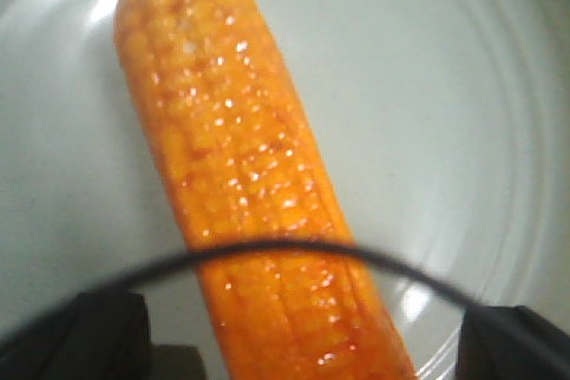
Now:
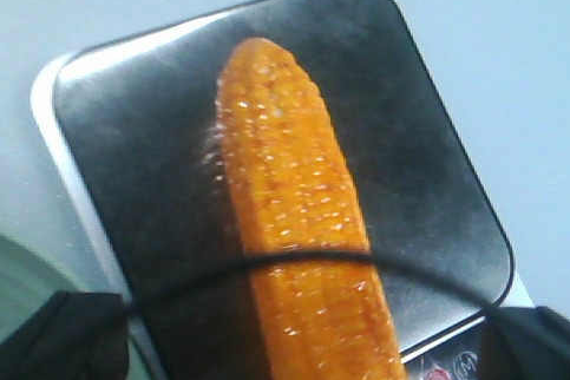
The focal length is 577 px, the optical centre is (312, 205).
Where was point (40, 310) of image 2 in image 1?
on the gripper
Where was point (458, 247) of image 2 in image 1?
out of view
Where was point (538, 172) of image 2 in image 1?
out of view
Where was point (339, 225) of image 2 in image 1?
moved
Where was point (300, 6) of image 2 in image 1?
out of view
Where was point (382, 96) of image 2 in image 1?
out of view
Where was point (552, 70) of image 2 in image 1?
out of view
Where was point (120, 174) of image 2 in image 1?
out of view
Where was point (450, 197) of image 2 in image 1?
out of view
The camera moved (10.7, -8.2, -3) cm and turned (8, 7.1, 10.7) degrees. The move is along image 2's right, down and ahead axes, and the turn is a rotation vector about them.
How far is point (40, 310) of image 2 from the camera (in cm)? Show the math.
In image 1: it moves with the camera, so can't triangulate
Depth ≈ 9.5 cm
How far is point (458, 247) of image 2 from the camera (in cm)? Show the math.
In image 1: out of view, so can't triangulate
Depth ≈ 22.0 cm
